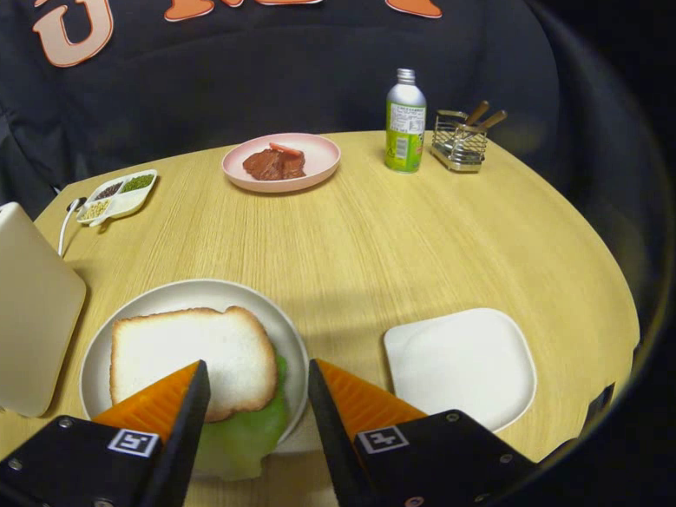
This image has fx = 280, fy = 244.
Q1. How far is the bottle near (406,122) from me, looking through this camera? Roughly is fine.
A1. 16 inches

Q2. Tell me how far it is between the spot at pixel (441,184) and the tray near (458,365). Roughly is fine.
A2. 14 inches

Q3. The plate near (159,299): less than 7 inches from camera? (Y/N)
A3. N

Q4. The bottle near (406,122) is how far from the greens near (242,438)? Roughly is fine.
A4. 19 inches

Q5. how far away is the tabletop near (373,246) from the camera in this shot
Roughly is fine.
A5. 13 inches

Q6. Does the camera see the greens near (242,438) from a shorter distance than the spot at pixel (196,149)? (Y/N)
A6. Y

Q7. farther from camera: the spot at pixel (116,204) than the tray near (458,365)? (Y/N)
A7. Y

